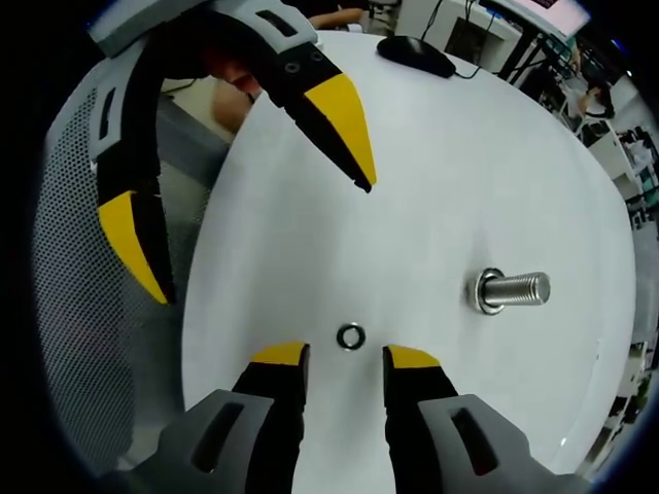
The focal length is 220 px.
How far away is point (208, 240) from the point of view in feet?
0.492

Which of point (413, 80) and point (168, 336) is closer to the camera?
point (168, 336)

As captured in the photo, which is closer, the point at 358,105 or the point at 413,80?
the point at 358,105

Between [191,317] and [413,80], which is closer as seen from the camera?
[191,317]

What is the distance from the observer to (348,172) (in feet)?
0.286

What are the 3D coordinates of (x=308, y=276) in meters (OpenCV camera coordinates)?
(-0.019, 0.017, 0.146)

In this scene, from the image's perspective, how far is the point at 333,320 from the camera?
14.0cm

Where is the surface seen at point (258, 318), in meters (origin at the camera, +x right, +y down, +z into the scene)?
(-0.054, 0.047, 0.139)

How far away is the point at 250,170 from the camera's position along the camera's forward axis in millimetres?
162

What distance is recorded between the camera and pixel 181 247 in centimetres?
15.3

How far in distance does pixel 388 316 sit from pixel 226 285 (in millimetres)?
118

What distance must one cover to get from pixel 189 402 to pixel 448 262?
246 mm

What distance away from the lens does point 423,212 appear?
0.156m

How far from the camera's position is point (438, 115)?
180 millimetres

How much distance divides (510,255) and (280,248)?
0.195 metres

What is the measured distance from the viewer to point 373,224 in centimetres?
15.4

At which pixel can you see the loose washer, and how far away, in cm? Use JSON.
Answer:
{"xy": [350, 336], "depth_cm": 13.8}

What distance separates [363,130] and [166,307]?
0.190 m
